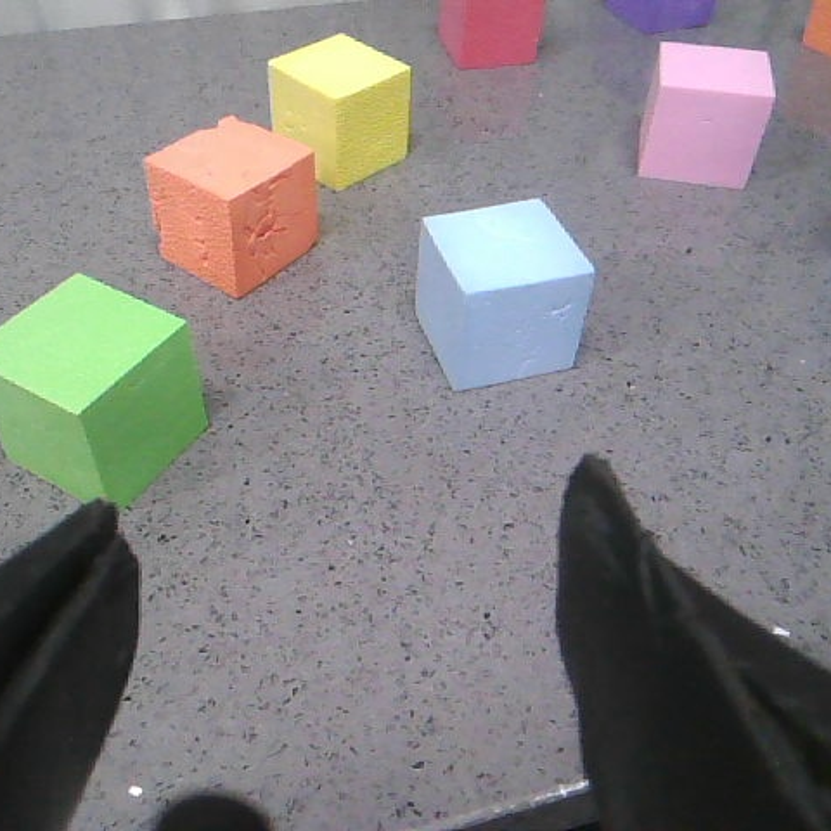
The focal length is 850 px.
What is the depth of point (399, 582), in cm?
31.9
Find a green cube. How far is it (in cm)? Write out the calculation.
Position in the image: (89, 381)
Opposite edges: (35, 303), (157, 473)
Span in pixels = sqrt((157 - 35)**2 + (473 - 303)**2) = 209 px
Actual span ~ 8.3 cm
Depth = focal length * actual span / span in pixels = 850 * 8.3 / 209 = 33.8 cm
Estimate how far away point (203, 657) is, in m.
0.298
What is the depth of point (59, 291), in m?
0.346
